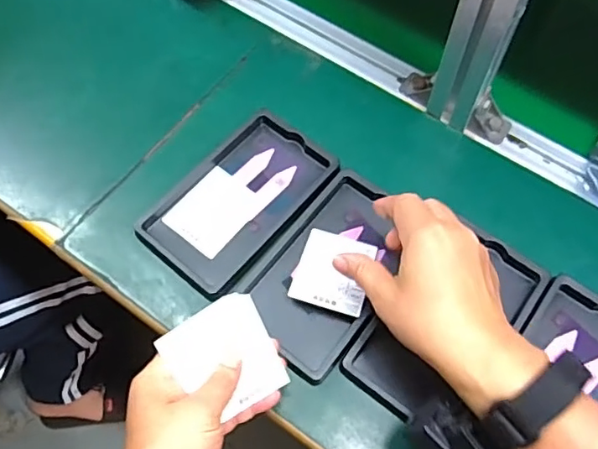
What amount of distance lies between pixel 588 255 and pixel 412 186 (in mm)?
155

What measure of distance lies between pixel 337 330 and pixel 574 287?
0.189 meters

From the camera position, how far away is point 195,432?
0.324m

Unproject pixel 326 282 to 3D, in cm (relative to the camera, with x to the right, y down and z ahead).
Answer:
(2.1, 4.5, 43.9)

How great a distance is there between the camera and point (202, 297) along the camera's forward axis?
439 millimetres

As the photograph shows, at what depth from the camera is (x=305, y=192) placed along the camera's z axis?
0.481 m

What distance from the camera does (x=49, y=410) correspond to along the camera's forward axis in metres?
1.074

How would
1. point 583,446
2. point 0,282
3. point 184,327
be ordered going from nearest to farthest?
point 583,446, point 184,327, point 0,282

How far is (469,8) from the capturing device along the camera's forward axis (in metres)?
0.415

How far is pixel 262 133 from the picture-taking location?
506 mm

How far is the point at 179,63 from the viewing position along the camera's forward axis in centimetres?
54.8

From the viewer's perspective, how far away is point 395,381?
1.345 feet

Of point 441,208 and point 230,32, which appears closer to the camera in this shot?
point 441,208

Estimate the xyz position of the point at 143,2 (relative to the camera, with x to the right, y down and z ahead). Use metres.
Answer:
(-0.159, -0.226, 0.577)

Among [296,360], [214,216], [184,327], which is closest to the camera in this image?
[184,327]

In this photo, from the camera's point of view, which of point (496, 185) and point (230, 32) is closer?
point (496, 185)

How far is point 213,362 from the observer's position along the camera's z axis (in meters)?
0.373

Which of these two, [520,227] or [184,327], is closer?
[184,327]

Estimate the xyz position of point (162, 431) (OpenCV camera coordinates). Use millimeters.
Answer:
(-77, 117, 320)

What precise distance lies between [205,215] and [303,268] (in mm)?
95

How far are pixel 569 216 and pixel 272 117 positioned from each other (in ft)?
0.883

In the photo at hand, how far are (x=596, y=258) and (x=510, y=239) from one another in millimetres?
70

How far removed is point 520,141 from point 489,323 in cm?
24.7
